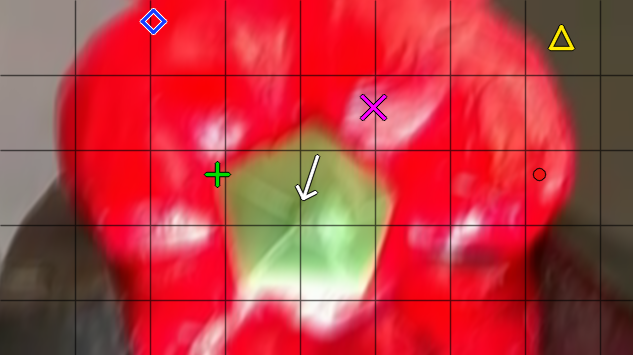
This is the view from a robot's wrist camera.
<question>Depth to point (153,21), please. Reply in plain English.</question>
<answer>It's 3.8 inches away.</answer>
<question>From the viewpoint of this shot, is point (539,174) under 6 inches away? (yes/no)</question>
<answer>yes</answer>
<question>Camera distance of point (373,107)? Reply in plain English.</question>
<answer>It's 3.8 inches away.</answer>
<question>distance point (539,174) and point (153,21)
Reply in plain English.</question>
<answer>About 2.2 inches apart.</answer>
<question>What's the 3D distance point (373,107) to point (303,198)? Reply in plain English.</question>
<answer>Estimated: 0.6 inches.</answer>
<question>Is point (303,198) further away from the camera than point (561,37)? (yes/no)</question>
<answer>no</answer>
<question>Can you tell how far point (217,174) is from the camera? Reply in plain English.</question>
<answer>Looks like 3.8 inches.</answer>
